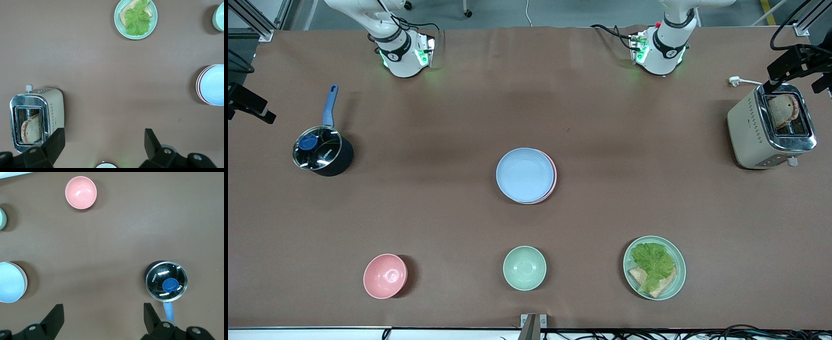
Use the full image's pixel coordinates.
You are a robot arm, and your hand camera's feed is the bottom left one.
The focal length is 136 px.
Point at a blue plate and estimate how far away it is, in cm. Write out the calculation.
Position in the image: (10, 282)
Edges: (13, 263), (13, 302)
Size in pixels = 302 - 263 = 39 px
True size ≈ 18.6 cm
Depth = focal length · true size / size in pixels = 136 · 18.6 / 39 = 64.9 cm
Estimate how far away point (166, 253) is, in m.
0.624
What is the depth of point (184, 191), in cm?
59.1
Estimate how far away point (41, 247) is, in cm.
65.9
